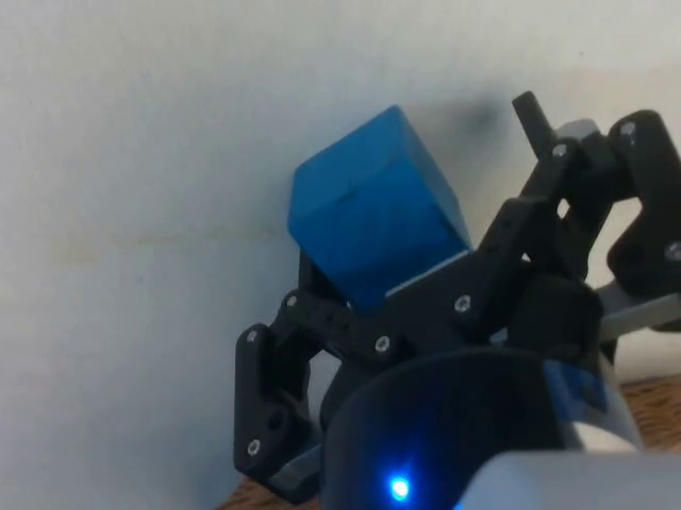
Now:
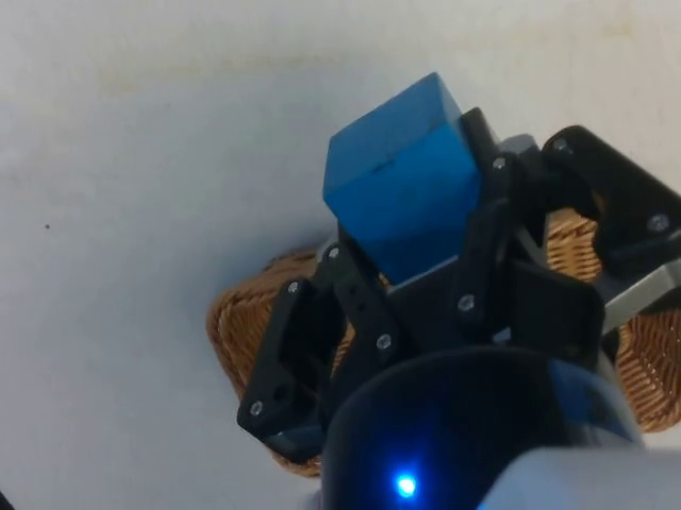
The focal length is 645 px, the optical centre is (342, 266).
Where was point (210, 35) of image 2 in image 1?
[194, 200]
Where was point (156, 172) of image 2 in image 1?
[123, 350]
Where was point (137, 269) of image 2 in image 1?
[99, 452]
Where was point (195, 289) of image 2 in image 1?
[171, 473]
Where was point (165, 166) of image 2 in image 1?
[134, 343]
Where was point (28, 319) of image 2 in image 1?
out of view
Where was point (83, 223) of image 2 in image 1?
[30, 404]
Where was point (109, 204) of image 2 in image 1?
[62, 384]
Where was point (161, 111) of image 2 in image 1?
[129, 283]
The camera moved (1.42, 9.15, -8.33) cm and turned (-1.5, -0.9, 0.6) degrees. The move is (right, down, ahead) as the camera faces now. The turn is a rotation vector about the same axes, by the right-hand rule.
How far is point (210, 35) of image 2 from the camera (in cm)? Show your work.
In image 1: (194, 200)
Lens distortion: small
With the camera's turn undone = (194, 200) rotated by (1.5, 0.9, -0.6) degrees = (203, 185)
Parallax in y = 185 - 35 = 150 px
Pixels from centre = 185 - 266 = -81 px
Depth = (focal length * move down - pixels from centre * move ahead) / parallax = (645 * 9.15 - (-81) * (-8.33)) / 150 = (5901.75 - 674.73) / 150 = 5227.02 / 150 = 34.8 cm
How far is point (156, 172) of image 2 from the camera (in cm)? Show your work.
In image 1: (123, 350)
Lens distortion: small
With the camera's turn undone = (123, 350) rotated by (1.5, 0.9, -0.6) degrees = (136, 335)
Parallax in y = 335 - 172 = 163 px
Pixels from centre = 335 - 266 = 69 px
Depth = (focal length * move down - pixels from centre * move ahead) / parallax = (645 * 9.15 - 69 * (-8.33)) / 163 = (5901.75 - (-574.77)) / 163 = 6476.52 / 163 = 39.7 cm
